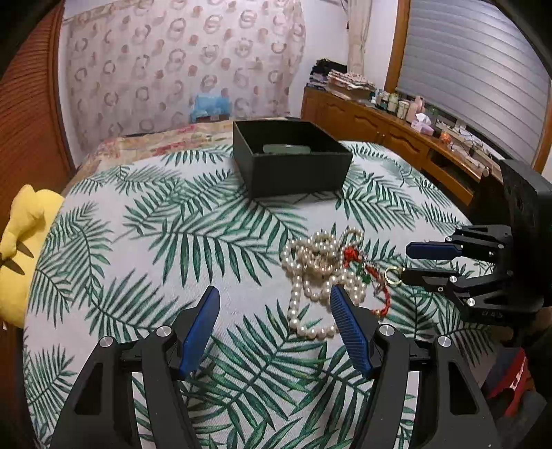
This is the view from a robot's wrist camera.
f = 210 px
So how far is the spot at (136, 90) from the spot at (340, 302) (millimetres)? Looks like 2157mm.
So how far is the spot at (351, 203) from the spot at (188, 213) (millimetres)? Looks like 198mm.
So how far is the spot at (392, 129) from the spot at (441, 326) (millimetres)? Looks like 1438mm.
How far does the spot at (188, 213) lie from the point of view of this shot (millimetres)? 216mm or so.
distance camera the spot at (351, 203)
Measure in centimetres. I'd estimate 26.0cm.
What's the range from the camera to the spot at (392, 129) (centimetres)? About 115.6cm.
